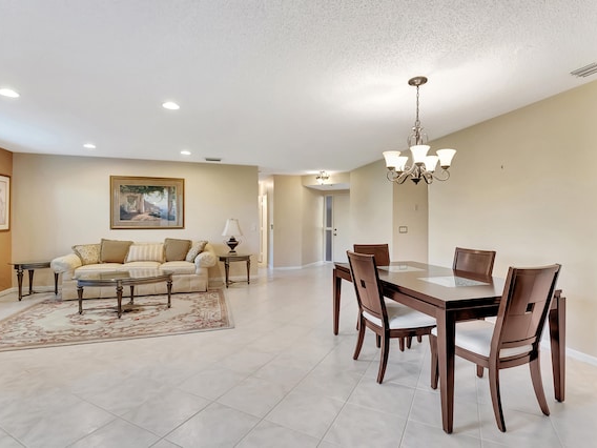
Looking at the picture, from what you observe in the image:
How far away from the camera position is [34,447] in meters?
1.65

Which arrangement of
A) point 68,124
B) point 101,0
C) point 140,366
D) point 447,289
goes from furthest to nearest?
point 68,124 → point 140,366 → point 447,289 → point 101,0

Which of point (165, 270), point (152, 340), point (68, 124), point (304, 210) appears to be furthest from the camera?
point (304, 210)

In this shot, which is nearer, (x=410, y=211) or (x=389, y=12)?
(x=389, y=12)

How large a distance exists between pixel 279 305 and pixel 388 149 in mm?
2852

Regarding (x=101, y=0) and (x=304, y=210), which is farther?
(x=304, y=210)

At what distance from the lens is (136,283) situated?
404 centimetres

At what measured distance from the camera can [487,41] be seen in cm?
195

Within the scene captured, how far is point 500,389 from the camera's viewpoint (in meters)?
2.16

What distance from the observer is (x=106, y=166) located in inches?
222

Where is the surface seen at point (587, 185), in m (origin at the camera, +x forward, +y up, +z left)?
(2.55, 0.32, -2.38)

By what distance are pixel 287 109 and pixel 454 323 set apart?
2.44 m

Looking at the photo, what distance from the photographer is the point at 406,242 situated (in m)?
5.59

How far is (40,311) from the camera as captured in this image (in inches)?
161

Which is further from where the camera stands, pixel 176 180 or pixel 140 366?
pixel 176 180

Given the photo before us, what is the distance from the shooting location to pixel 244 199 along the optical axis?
6.35 meters

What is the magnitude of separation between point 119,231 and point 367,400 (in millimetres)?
5222

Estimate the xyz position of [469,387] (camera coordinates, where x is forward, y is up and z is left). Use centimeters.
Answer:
(219, -114, -119)

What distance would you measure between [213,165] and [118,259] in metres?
2.33

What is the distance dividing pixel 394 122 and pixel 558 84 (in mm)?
1460

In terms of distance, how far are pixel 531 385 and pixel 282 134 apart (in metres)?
3.50

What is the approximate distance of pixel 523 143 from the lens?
305 cm

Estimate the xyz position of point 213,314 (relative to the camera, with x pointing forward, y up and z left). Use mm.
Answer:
(3960, -1123, 1041)
